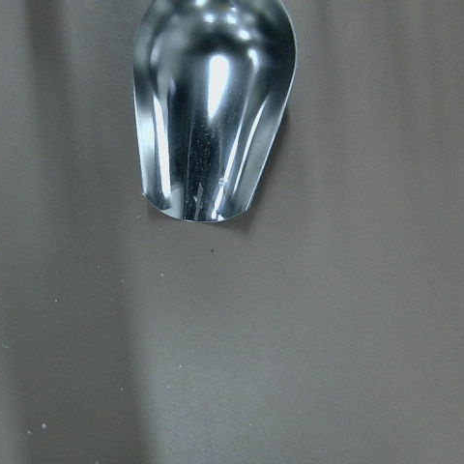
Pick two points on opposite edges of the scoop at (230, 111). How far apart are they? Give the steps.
True size ≈ 9.3 cm
Edge pixels: (135, 111), (283, 111)
Size in pixels = 283 - 135 = 148 px
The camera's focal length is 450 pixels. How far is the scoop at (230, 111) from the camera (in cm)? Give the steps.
Distance = focal length × true size / size in pixels = 450 × 9.3 / 148 = 28.3 cm
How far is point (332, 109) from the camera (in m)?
0.300
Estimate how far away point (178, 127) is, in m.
0.284
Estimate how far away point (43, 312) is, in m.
0.307
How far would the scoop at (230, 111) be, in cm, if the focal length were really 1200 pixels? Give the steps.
Distance = focal length × true size / size in pixels = 1200 × 9.3 / 148 = 75.4 cm
